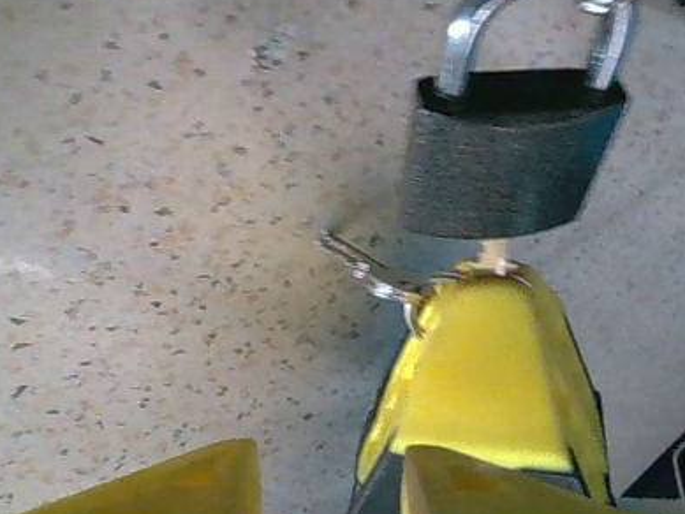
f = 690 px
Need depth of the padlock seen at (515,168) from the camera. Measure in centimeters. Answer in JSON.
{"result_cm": 10.5}
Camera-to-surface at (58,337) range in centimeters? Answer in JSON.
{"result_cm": 15.0}
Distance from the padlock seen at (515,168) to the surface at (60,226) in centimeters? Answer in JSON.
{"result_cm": 8.6}
